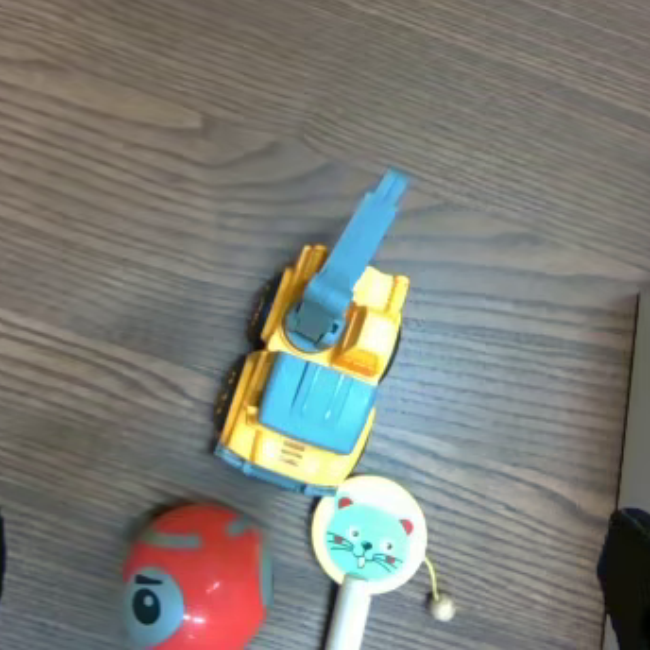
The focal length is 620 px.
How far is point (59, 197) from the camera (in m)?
0.291
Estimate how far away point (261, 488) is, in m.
0.282
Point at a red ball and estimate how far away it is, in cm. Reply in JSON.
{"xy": [197, 567], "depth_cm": 22.0}
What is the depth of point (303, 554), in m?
0.280
